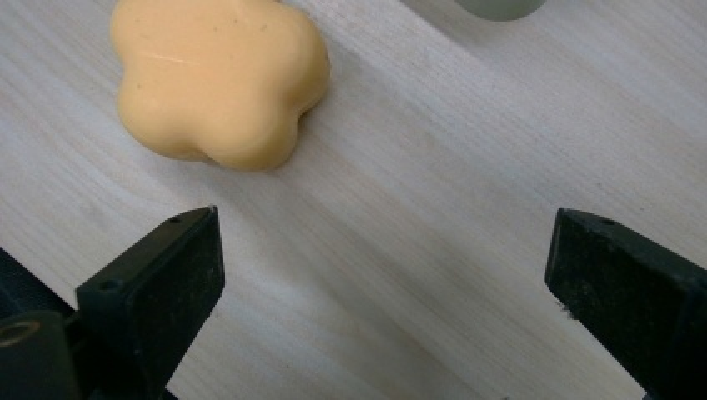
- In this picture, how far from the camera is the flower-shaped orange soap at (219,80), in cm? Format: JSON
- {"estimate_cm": 10.0}
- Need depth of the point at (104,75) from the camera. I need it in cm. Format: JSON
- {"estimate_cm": 13.9}
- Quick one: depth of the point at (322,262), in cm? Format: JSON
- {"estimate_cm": 13.4}
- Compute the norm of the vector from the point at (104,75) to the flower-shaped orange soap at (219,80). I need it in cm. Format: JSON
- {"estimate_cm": 7.2}
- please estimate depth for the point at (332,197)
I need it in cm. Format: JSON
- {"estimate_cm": 13.4}
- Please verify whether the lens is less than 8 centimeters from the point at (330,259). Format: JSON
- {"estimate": false}
